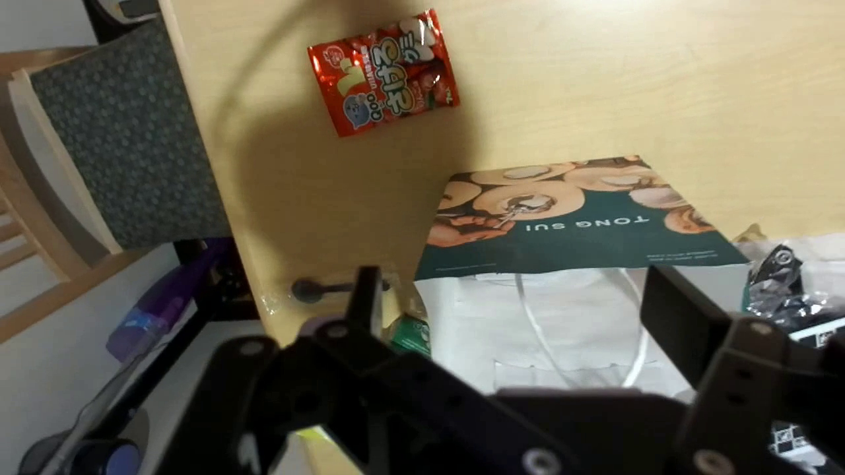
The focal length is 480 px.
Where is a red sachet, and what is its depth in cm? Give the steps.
Position in the image: (383, 70)
Opposite edges: (322, 94), (448, 56)
Size in the image = √((448 − 322)² + (94 − 56)²) = 132 px
Actual size ≈ 14.5 cm
Depth = focal length × actual size ÷ size in the image = 480 × 14.5 ÷ 132 = 52.7 cm
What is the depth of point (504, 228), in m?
0.397
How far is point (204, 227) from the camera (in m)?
1.045
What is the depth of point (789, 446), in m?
0.589
